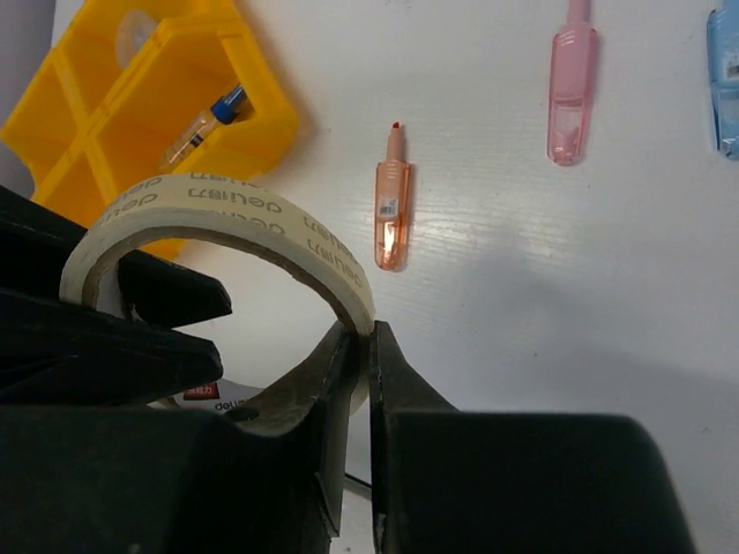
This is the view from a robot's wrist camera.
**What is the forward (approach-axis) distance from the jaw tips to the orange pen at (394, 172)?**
20 cm

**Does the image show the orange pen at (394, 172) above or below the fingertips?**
above

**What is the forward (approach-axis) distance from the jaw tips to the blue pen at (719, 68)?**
17 cm

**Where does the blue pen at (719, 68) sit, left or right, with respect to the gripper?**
right

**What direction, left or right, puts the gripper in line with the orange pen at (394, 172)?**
right

